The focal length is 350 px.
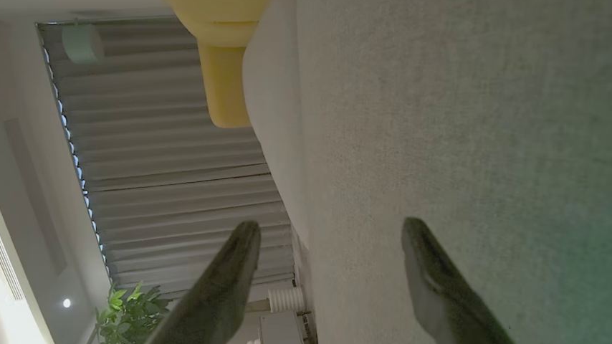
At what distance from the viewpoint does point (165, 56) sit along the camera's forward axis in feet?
11.476

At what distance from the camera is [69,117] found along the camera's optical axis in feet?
11.474

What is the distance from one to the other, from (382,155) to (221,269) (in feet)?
0.388

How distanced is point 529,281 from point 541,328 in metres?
0.014

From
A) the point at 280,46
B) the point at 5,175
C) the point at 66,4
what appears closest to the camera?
the point at 280,46

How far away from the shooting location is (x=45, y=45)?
10.893 feet

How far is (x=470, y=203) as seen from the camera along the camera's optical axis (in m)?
0.119

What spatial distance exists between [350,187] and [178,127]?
369.9 cm

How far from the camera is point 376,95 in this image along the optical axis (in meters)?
0.181

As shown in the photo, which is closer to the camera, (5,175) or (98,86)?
(5,175)

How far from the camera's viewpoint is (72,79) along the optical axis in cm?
342.2

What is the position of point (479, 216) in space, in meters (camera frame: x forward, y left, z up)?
(0.115, -0.059, -0.015)

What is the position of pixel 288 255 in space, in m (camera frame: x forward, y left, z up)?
(4.198, 0.212, -1.007)

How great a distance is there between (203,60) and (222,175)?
4.565 feet

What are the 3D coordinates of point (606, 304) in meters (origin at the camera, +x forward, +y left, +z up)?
(0.077, -0.072, -0.031)

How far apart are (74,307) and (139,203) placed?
1296 millimetres

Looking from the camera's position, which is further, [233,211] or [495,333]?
[233,211]

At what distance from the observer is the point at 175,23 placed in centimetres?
343.8

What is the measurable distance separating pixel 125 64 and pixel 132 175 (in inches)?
42.26

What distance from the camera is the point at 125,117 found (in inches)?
140.50

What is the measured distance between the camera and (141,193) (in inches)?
148.49

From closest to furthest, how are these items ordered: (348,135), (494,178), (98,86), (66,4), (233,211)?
(494,178), (348,135), (66,4), (98,86), (233,211)

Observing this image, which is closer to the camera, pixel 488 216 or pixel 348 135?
pixel 488 216
